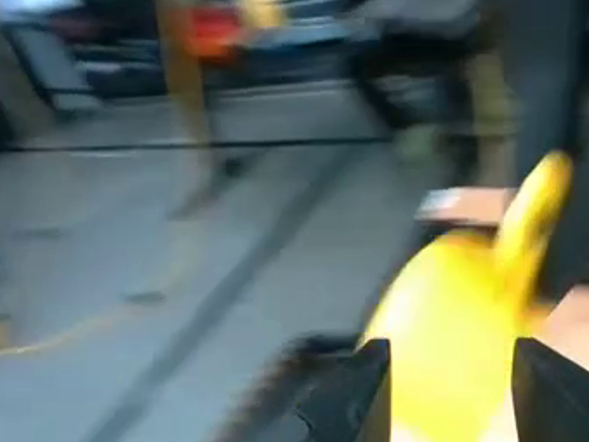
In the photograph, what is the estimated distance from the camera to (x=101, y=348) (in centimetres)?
229.8

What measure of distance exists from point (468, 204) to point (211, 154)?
2953mm

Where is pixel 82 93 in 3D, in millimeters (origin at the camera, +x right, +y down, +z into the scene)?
(-1616, -985, 4831)

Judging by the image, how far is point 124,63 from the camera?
2.439m

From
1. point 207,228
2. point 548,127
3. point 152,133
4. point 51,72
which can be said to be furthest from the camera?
point 51,72

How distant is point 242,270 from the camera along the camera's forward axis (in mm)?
2410

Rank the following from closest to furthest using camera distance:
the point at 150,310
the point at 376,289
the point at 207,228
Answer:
1. the point at 376,289
2. the point at 150,310
3. the point at 207,228

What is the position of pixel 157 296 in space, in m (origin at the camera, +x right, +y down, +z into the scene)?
(-0.558, 0.321, 2.471)

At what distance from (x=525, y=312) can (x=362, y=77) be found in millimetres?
2663

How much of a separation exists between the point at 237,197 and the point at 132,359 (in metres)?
1.069

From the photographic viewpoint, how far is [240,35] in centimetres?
216.9

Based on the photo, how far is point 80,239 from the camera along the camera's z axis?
319.3 cm

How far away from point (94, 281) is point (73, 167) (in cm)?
161.6

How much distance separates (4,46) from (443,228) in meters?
4.573

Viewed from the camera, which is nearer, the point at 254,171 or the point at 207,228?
the point at 207,228

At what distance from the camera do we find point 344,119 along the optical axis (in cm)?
335.8

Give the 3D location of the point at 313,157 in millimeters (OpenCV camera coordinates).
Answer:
(115, -336, 3080)

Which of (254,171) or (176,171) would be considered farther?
(176,171)

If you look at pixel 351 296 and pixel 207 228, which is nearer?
pixel 351 296

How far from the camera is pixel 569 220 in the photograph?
0.122 metres

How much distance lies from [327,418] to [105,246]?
10.153 ft

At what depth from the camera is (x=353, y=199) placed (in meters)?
2.578

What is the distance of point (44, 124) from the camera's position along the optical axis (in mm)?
4780
